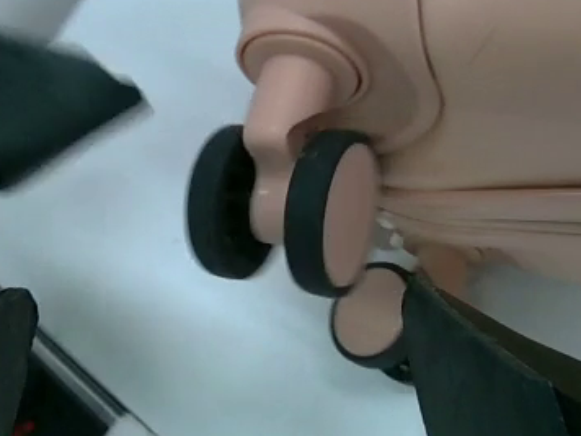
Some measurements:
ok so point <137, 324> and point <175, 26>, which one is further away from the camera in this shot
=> point <175, 26>
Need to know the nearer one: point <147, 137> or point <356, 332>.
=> point <356, 332>
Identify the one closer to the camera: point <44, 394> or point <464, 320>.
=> point <464, 320>
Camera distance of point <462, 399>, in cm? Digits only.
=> 11.5
